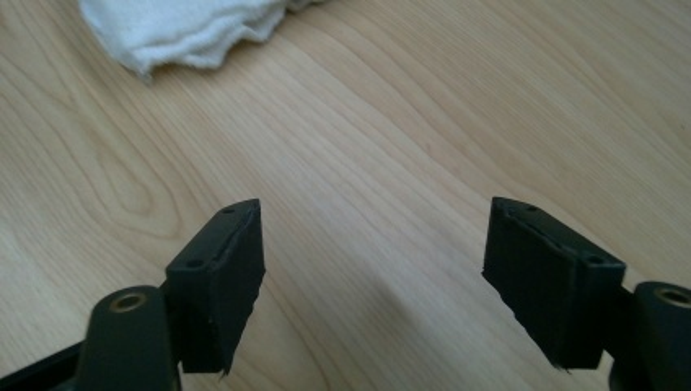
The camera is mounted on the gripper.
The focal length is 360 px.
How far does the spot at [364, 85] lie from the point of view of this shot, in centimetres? 16.9 centimetres.
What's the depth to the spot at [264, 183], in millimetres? 138 millimetres.
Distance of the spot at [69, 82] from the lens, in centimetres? 13.9 centimetres.
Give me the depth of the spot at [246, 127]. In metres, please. 0.147 metres.
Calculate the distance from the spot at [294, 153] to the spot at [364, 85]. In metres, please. 0.052 metres.
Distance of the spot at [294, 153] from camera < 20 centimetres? Yep.
